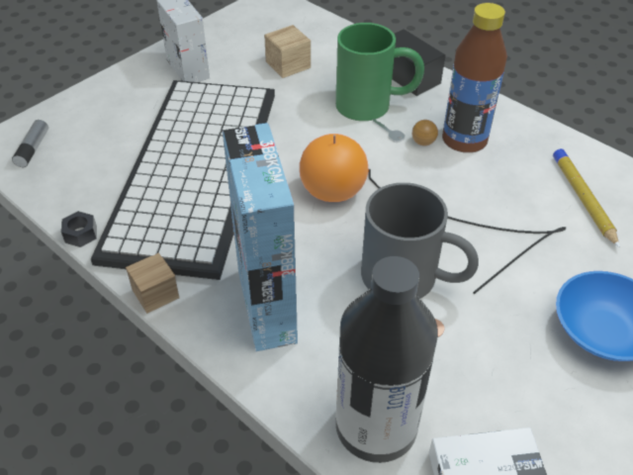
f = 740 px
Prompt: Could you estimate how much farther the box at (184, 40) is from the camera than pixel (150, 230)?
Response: 149 mm

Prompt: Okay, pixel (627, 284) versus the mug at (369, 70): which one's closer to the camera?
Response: Pixel (627, 284)

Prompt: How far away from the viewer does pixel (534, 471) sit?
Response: 559 mm

